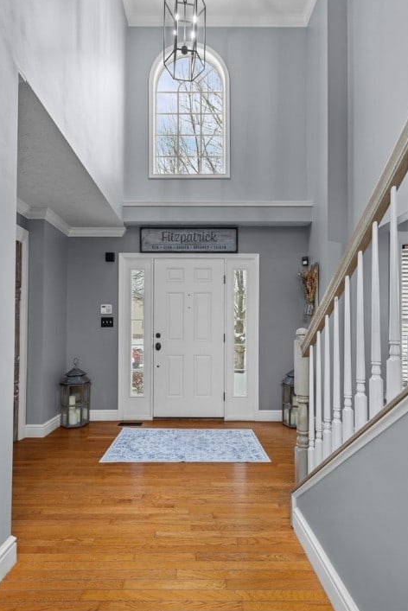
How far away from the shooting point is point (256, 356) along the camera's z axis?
17.0 ft

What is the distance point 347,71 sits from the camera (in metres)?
4.21

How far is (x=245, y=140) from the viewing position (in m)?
5.18

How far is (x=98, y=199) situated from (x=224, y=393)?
2.66 meters

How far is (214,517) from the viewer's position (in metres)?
2.59

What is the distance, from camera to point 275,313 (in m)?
5.21

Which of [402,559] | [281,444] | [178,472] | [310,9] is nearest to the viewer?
[402,559]

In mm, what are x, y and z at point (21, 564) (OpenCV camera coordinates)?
(-878, 1246, 2056)

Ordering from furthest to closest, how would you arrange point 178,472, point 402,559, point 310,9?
1. point 310,9
2. point 178,472
3. point 402,559

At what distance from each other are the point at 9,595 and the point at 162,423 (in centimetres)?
320

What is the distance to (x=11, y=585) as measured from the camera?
1885mm

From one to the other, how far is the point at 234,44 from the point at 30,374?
14.6 feet

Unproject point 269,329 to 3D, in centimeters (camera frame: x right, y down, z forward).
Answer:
(78, 29, 520)

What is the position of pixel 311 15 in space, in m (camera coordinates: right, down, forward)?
(1.20, -3.23, 4.92)

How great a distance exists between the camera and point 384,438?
1354mm

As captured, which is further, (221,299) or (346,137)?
(221,299)

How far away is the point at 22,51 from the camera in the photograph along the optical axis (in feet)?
6.76

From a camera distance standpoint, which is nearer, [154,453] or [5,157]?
[5,157]

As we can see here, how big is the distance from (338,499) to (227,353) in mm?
3474

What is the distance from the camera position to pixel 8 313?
197 centimetres

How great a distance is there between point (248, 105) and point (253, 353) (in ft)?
9.67

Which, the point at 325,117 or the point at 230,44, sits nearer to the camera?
the point at 325,117

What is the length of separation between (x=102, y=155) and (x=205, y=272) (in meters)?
1.93
